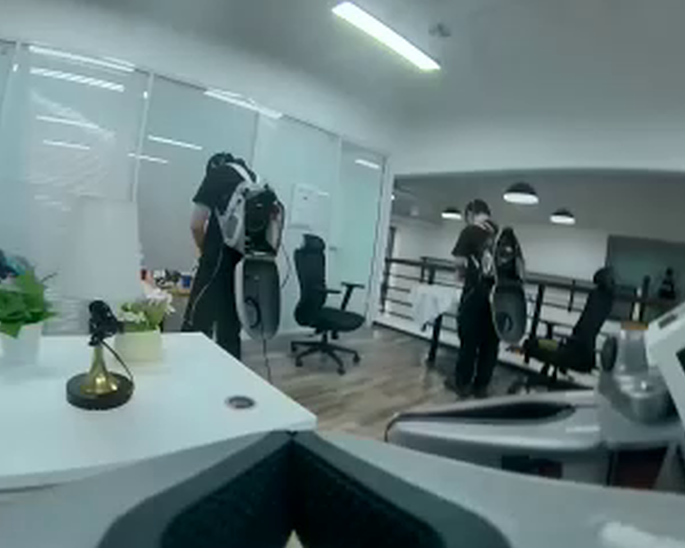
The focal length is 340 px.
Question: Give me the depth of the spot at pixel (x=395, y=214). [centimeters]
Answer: About 473 cm.

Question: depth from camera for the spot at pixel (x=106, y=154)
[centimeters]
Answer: About 208 cm.

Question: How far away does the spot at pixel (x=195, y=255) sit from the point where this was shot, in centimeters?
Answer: About 272 cm.

